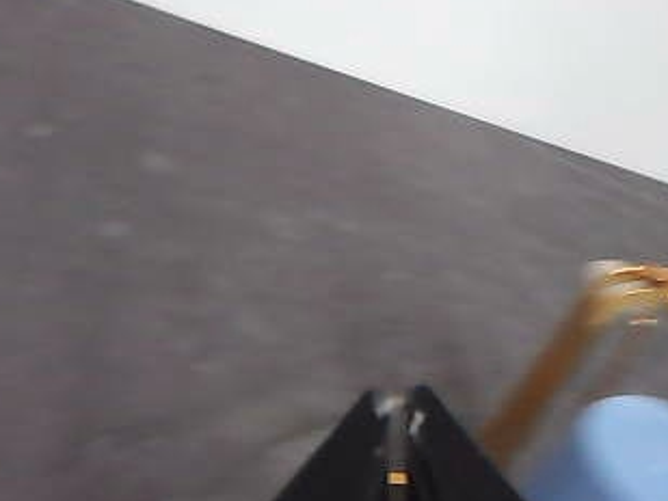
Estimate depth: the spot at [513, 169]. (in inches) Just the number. 30.4
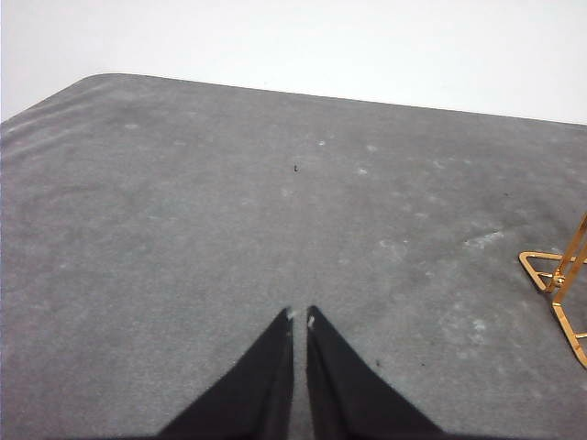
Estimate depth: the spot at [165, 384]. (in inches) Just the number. 9.1
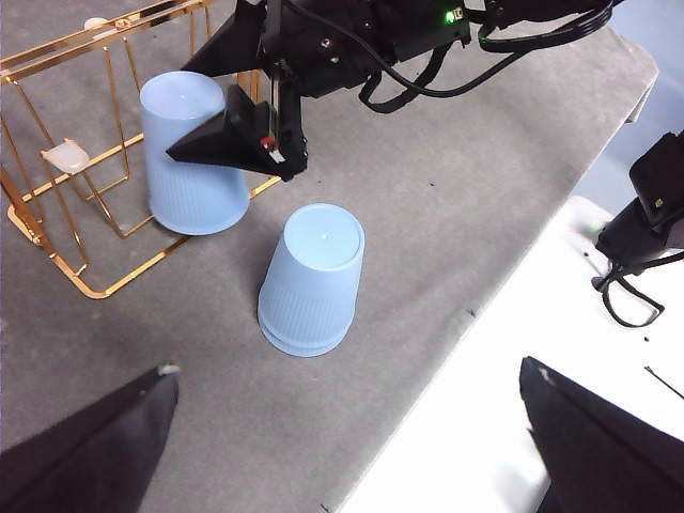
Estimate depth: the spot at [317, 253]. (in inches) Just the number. 12.9
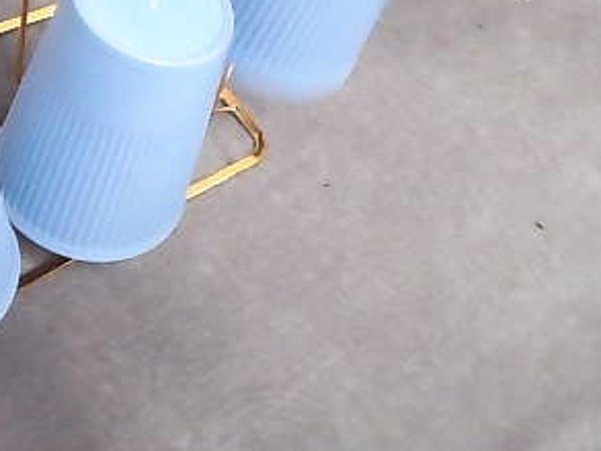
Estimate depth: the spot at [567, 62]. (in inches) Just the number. 24.4
